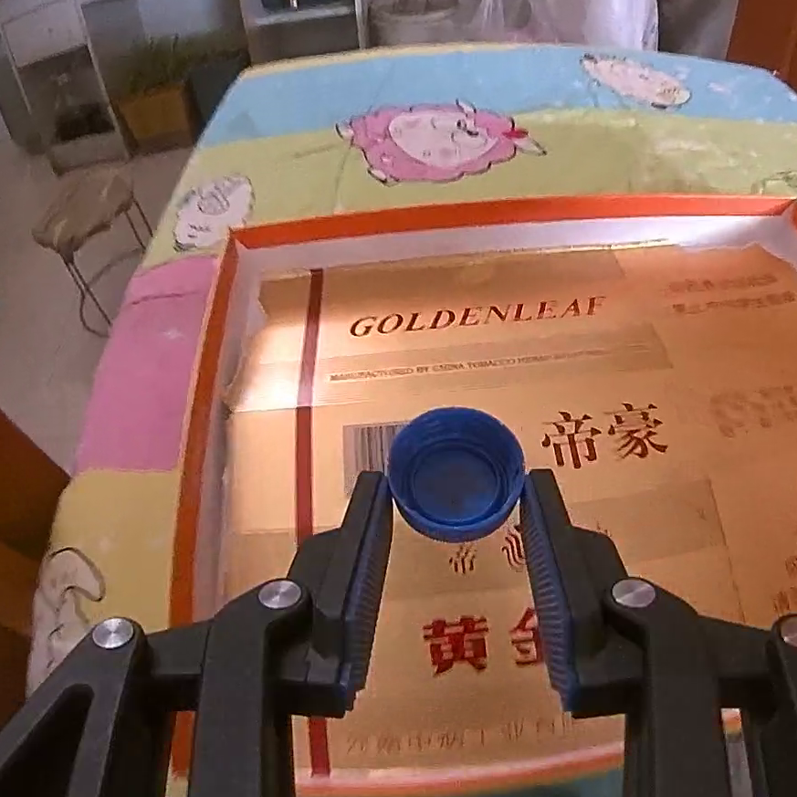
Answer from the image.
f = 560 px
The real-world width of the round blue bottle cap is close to 30 mm.
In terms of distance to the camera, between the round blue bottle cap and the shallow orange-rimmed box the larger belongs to the shallow orange-rimmed box.
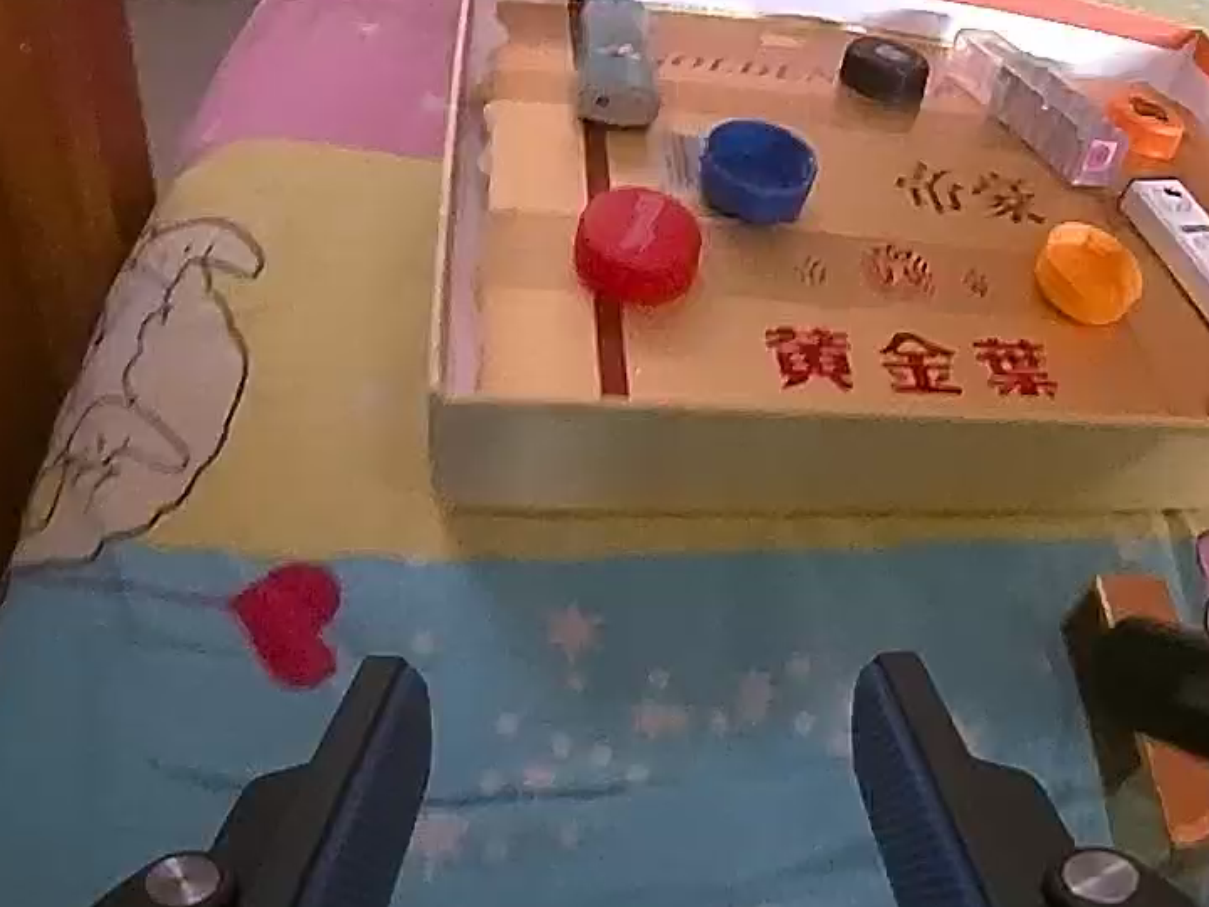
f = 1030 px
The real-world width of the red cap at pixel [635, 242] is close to 30 mm.
